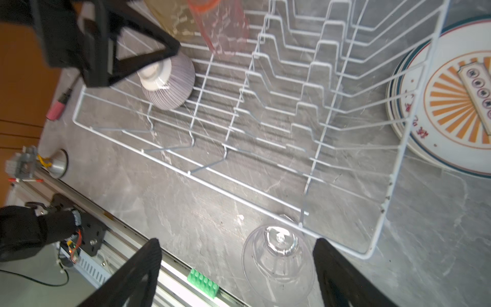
Should a helper move the pink tumbler left or right, as seen here, to put it in line with the gripper? Answer: Right.
Assuming the gripper does not move, does the rack at (285, 105) need to slide leftward to line up with it? Answer: Yep.
In the image, should the pink tumbler move up or down to reach the rack at (285, 105)? Answer: Down.
